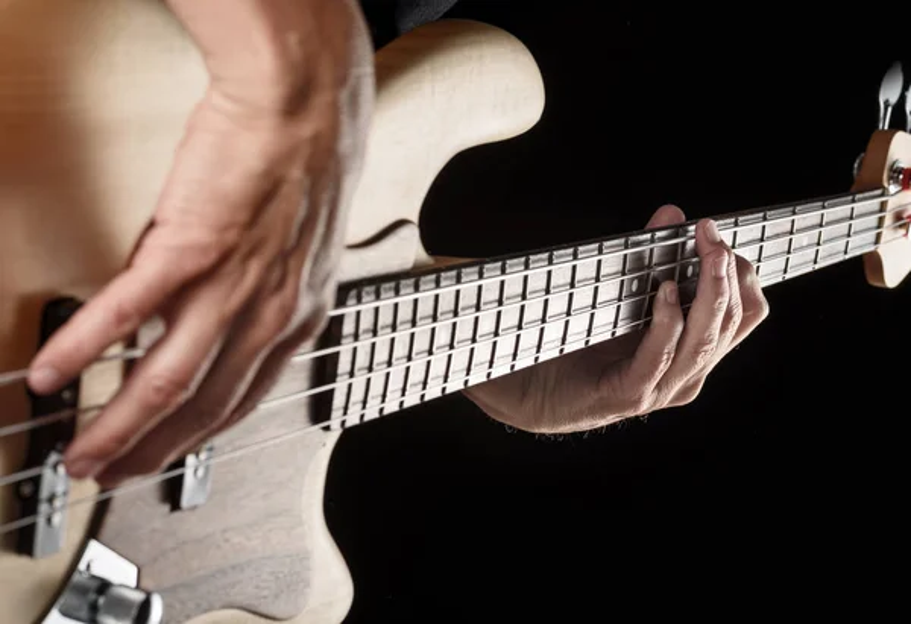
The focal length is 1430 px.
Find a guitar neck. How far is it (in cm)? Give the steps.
Position in the image: (556, 299)
Edges: (324, 368), (884, 208)
Apparent size = √((884 - 324)² + (368 - 208)²) = 582 px
True size ≈ 42.0 cm
Depth = focal length · true size / apparent size = 1430 · 42.0 / 582 = 103.2 cm
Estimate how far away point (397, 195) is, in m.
0.951
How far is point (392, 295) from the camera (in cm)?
92.0
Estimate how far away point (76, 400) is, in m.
0.802
